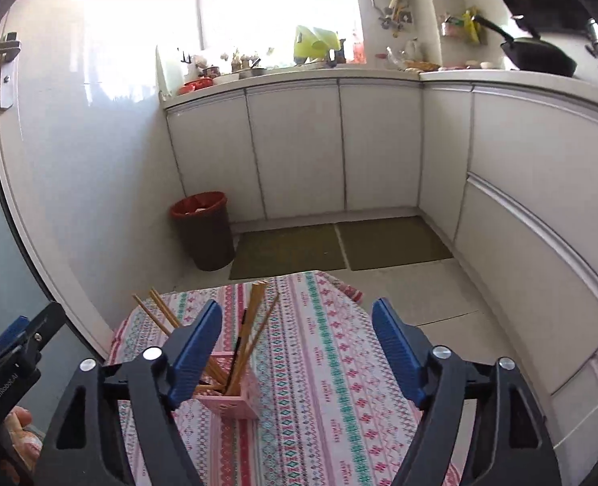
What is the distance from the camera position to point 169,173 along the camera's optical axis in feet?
3.288

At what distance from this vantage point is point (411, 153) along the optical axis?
3.459 feet

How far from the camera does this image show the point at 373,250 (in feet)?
3.540

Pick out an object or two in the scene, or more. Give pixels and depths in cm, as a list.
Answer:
- holder (233, 402): 25.8 cm
- small table (322, 376): 36.6 cm

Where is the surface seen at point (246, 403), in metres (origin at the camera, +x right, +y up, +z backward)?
(-0.067, -0.208, -0.266)

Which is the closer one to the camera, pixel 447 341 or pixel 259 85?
pixel 447 341

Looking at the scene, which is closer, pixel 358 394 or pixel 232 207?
pixel 358 394

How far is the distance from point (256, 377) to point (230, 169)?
0.958 meters

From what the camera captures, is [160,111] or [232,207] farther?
[232,207]

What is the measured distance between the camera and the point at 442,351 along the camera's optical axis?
0.235 ft

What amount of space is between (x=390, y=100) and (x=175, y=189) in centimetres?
108.0

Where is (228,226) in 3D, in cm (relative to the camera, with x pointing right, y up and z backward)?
(-31.7, 7.3, -108.1)

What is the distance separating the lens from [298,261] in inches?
42.37

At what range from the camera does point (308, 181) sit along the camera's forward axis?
1144 millimetres

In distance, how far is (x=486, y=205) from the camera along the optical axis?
2.106 ft

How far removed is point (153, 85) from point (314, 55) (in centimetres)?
87.3

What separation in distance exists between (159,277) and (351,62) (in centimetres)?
162.8

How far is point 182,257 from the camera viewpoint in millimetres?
1090
